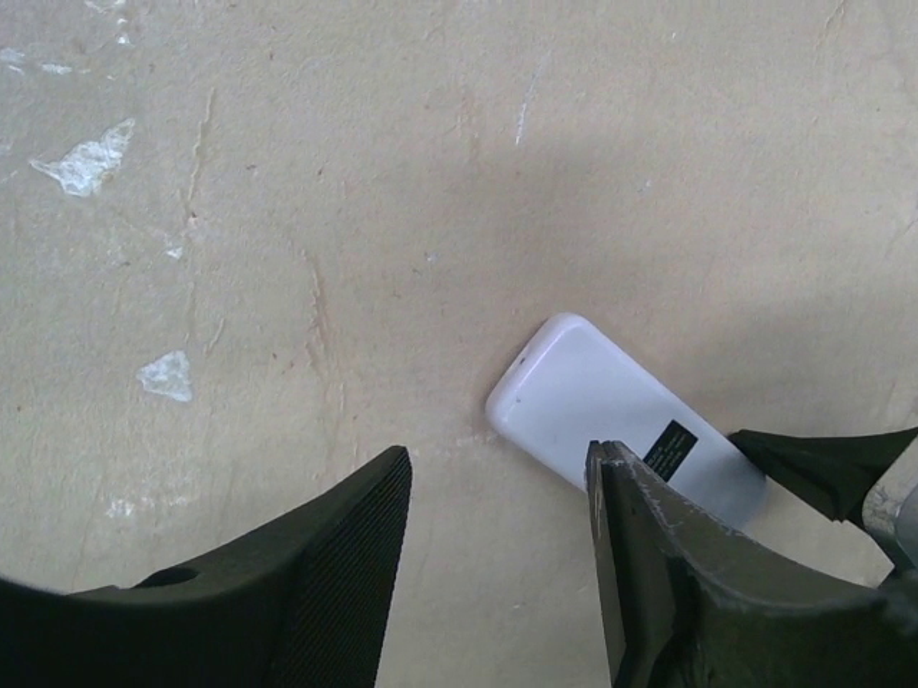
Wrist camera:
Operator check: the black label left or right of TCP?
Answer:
right
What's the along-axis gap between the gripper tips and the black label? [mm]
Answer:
59
